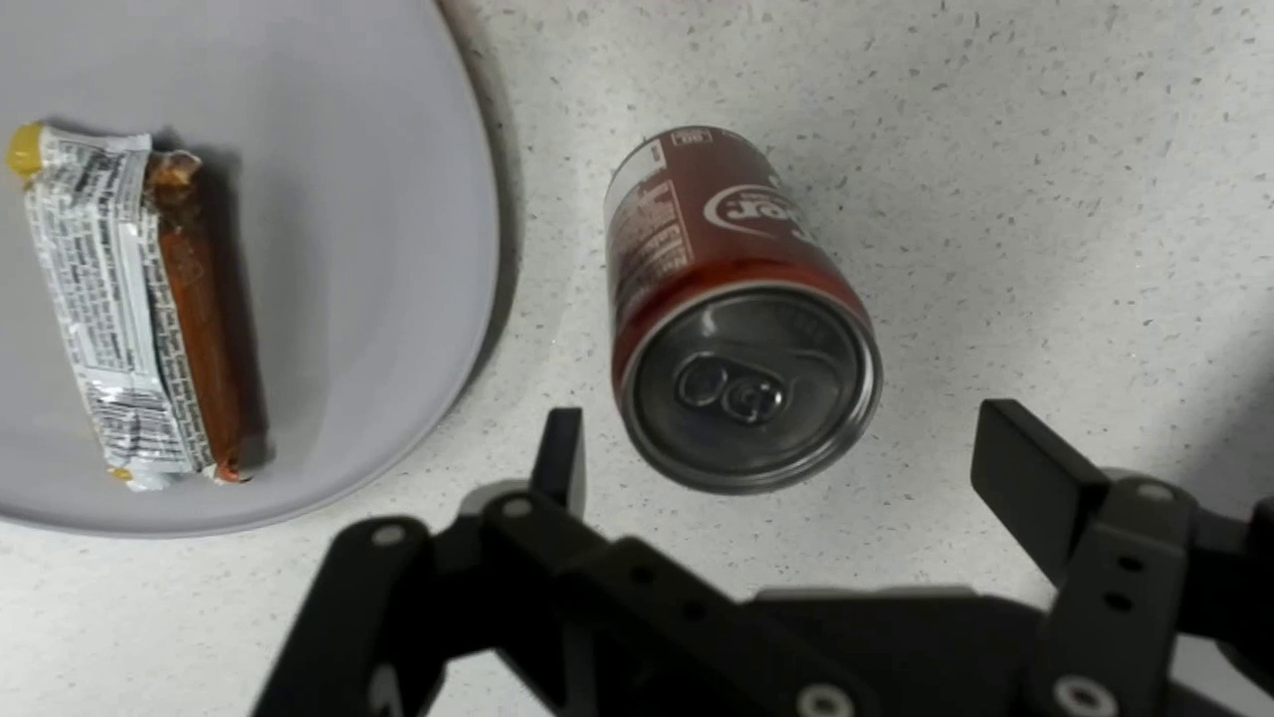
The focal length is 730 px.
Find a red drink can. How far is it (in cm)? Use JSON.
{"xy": [711, 234], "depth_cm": 15.2}
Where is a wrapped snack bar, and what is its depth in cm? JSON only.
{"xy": [119, 319], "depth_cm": 20.9}
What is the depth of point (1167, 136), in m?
0.235
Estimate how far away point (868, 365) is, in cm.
14.7
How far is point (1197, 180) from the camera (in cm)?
24.4
